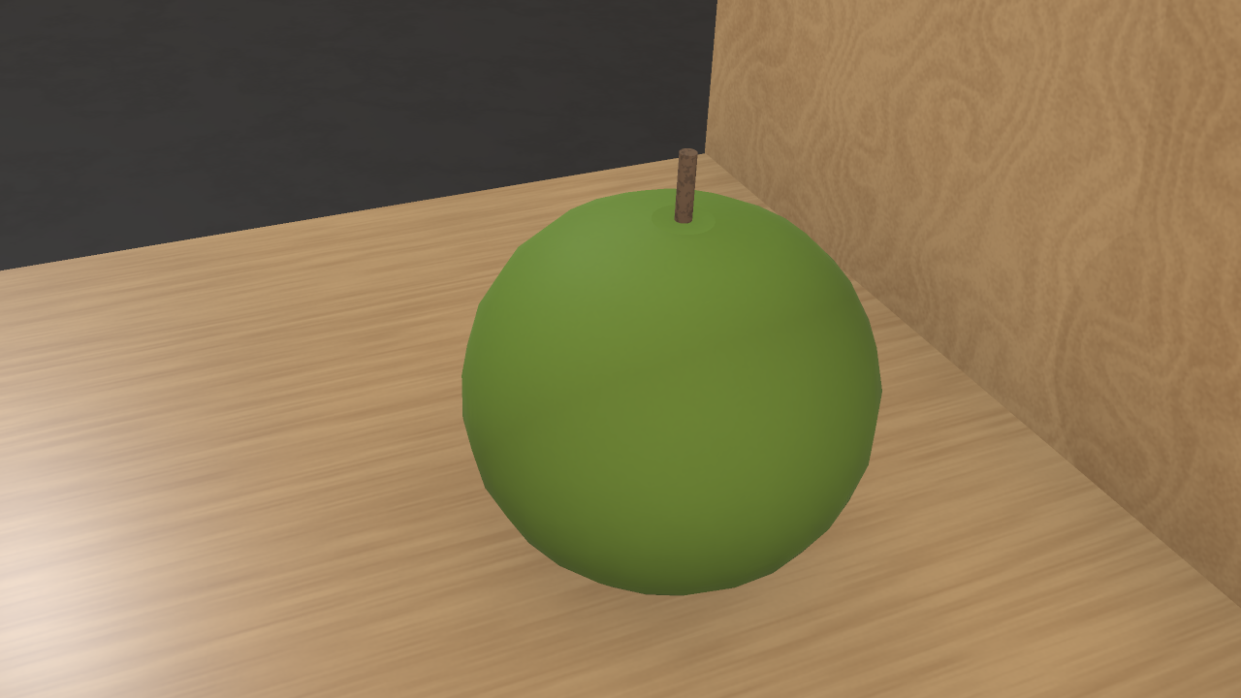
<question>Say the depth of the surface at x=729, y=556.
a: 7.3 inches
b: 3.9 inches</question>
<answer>a</answer>
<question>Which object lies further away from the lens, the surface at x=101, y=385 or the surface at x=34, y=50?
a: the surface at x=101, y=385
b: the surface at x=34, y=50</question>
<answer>b</answer>
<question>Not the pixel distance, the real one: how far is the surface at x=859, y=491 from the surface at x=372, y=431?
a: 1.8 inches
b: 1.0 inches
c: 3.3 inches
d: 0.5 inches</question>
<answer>c</answer>
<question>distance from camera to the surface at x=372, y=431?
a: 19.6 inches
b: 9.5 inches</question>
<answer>b</answer>
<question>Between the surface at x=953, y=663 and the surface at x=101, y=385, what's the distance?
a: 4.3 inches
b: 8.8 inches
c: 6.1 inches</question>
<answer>c</answer>
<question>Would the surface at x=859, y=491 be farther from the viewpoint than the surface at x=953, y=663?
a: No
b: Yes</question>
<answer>b</answer>
